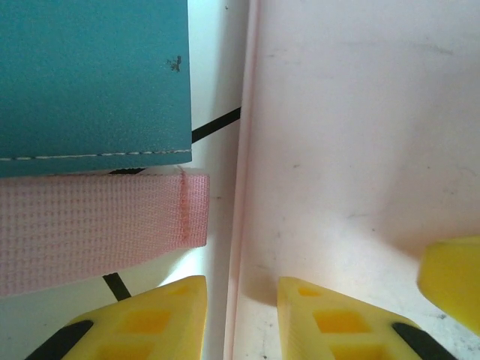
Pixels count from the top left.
Q1. Side offset from my fingertips to the pink webbing strap (cm)? Return JSON. Use signs: + is right.
A1. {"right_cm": -3.8}

Q2. Side offset from my fingertips to the pale pink flat case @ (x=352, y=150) (cm)? Return JSON. Use signs: + is right.
A2. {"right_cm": 4.4}

Q3. Depth reading at the pale pink flat case (cm)? Return JSON.
A3. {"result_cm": 11.7}

